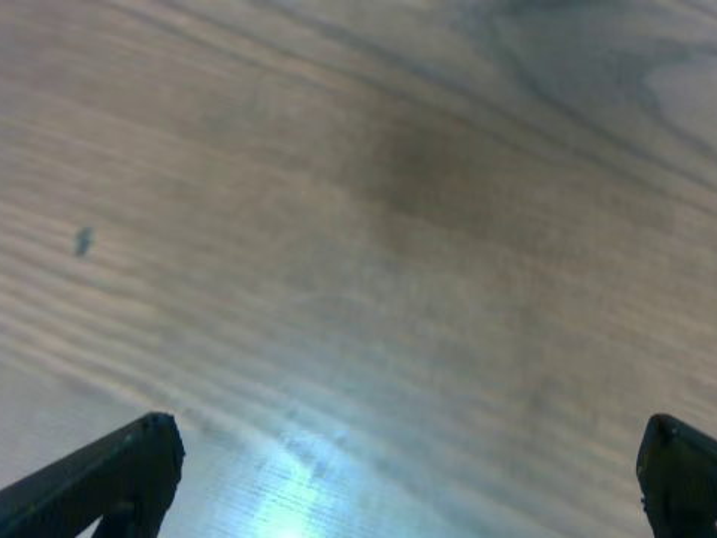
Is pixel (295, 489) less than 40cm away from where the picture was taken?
yes
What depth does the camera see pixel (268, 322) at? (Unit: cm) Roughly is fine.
25cm
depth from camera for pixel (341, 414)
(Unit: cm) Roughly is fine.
25cm
